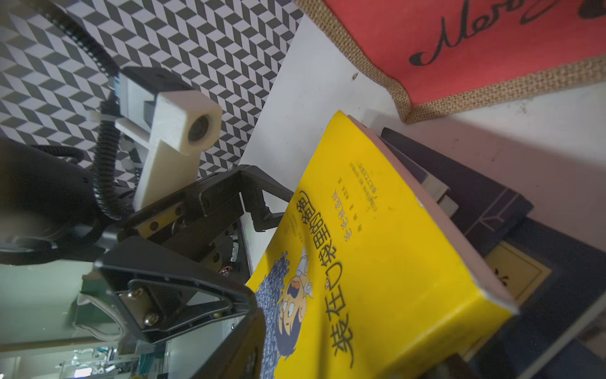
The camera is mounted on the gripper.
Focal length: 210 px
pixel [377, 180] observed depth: 9.4 cm
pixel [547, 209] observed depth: 11.1 cm
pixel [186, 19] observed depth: 43.5 cm
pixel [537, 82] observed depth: 11.8 cm
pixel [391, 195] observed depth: 8.4 cm
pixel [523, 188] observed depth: 12.0 cm
